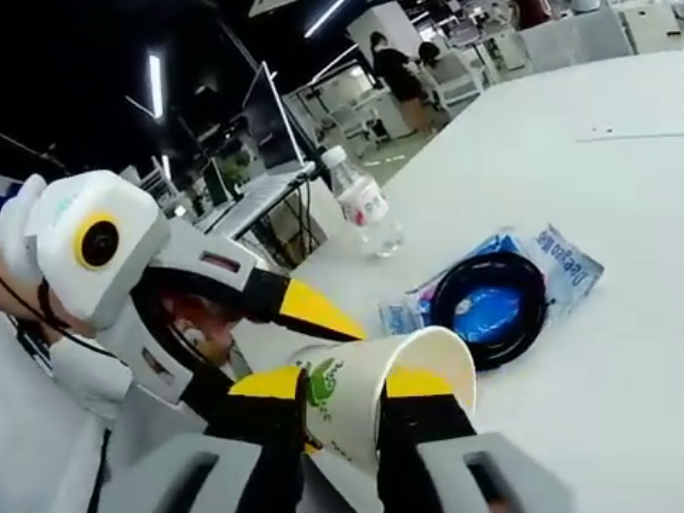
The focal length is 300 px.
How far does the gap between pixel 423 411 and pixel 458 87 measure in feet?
10.273

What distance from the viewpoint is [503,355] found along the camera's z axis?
0.204 m

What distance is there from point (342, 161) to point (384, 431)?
1.196ft

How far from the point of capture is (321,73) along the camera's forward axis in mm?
4821

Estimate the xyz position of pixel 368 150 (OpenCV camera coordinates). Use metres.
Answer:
(0.439, -1.723, 4.675)

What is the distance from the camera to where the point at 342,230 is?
2.108 feet

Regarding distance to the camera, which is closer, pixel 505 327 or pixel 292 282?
pixel 292 282

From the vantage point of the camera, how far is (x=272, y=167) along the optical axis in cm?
79.5

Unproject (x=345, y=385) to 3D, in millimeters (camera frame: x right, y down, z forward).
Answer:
(2, 46, 100)

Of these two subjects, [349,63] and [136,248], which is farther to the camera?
[349,63]

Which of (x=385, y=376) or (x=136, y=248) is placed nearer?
(x=385, y=376)

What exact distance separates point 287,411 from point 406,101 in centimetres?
402.9

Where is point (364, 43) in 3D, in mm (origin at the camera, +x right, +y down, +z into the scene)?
(438, -3845, 4458)

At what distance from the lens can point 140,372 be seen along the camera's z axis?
0.120m

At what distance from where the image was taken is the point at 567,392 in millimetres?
157

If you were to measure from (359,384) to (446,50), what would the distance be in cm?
309.7

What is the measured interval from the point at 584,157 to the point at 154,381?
1.789 feet

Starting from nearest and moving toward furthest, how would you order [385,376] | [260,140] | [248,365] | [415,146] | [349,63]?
[385,376] → [248,365] → [260,140] → [415,146] → [349,63]

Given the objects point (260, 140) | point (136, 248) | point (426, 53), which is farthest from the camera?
point (426, 53)

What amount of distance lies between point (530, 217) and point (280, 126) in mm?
519

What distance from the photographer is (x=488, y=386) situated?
208 mm

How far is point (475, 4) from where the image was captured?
3198 mm

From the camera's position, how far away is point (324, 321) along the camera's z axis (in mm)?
149
